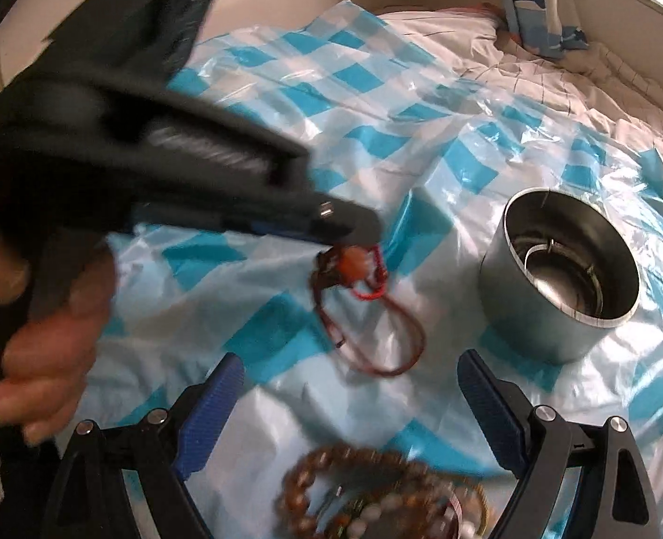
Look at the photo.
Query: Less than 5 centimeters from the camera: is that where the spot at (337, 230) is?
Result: No.
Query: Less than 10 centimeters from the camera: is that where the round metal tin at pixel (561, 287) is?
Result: No.
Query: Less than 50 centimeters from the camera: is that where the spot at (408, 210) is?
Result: Yes.
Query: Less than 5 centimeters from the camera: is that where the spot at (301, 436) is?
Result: No.
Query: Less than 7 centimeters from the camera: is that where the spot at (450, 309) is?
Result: No.
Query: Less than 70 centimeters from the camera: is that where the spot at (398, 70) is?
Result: Yes.
